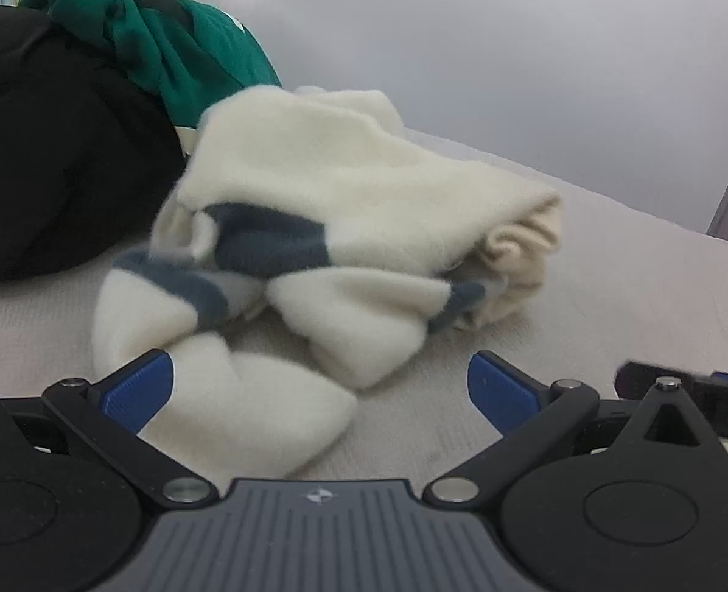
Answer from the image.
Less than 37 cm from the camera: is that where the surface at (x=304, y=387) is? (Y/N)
Y
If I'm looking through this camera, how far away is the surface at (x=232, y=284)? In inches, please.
12.7 in
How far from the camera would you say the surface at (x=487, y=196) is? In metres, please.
0.370 m
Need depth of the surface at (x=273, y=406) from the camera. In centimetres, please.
25.7 cm
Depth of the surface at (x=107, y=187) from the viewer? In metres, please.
0.355 m
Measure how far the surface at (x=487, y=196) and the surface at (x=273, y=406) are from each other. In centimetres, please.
24.3 cm
